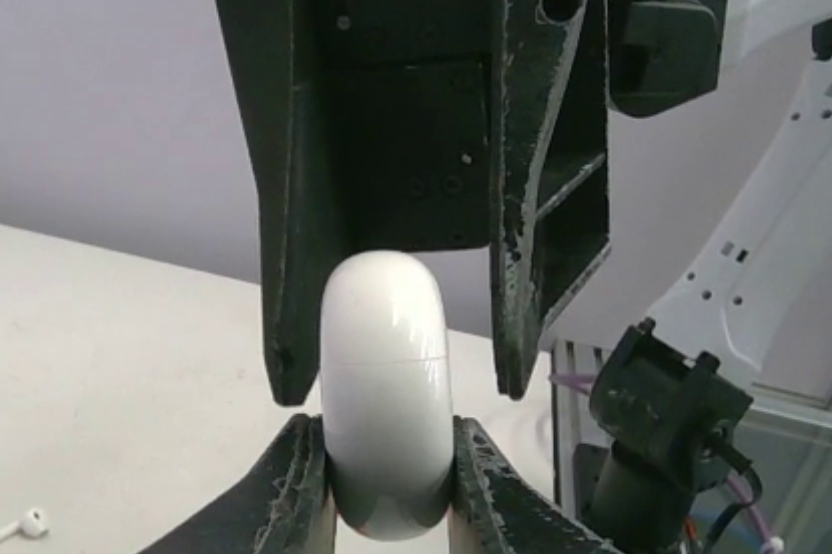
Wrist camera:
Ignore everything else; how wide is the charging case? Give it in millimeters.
20
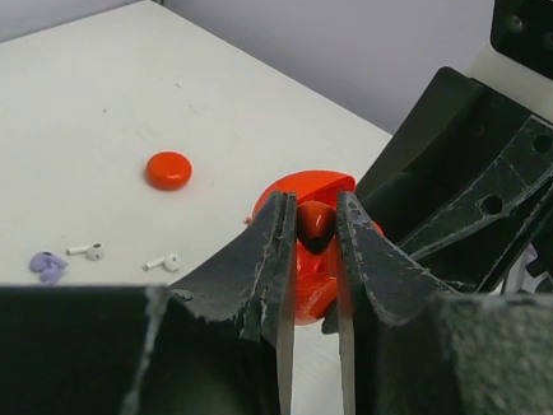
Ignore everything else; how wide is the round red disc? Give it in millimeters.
50
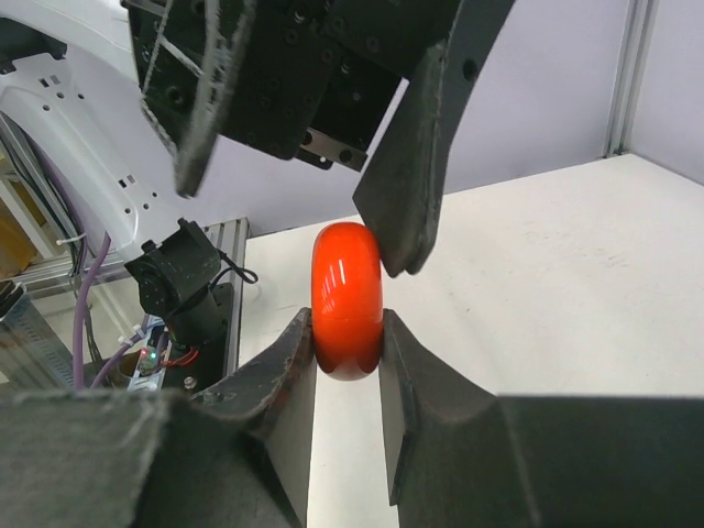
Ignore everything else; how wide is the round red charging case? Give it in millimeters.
19
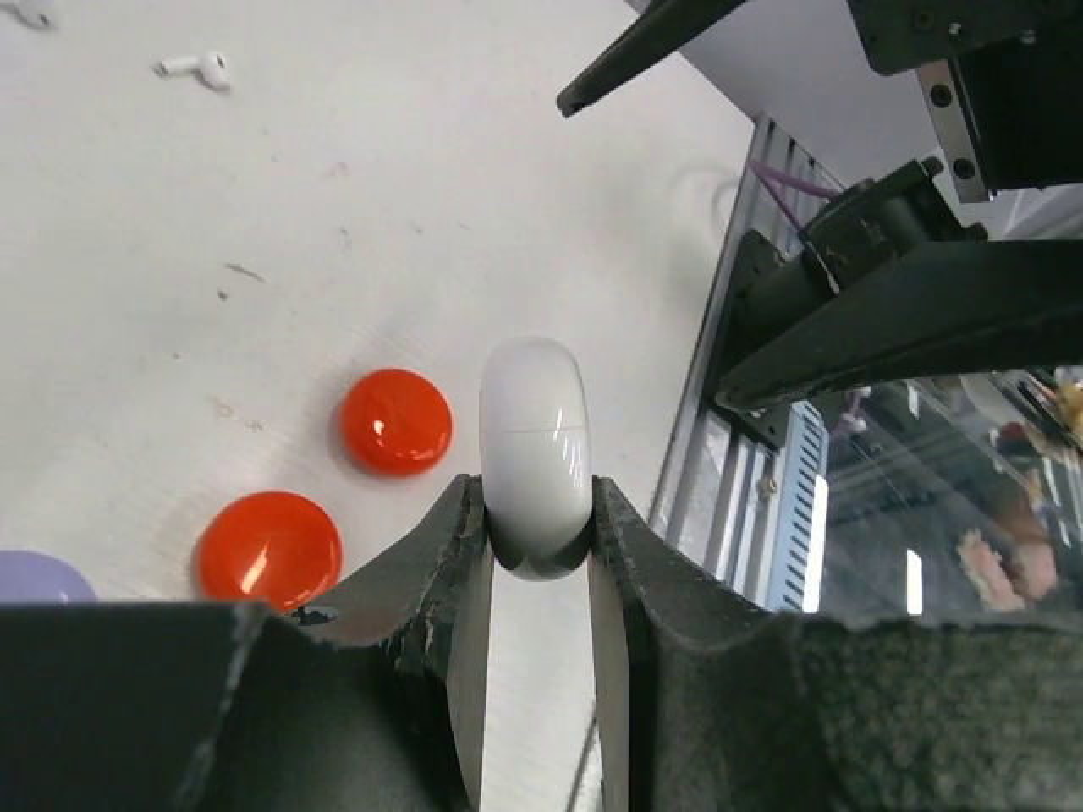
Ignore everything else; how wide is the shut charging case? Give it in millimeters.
20
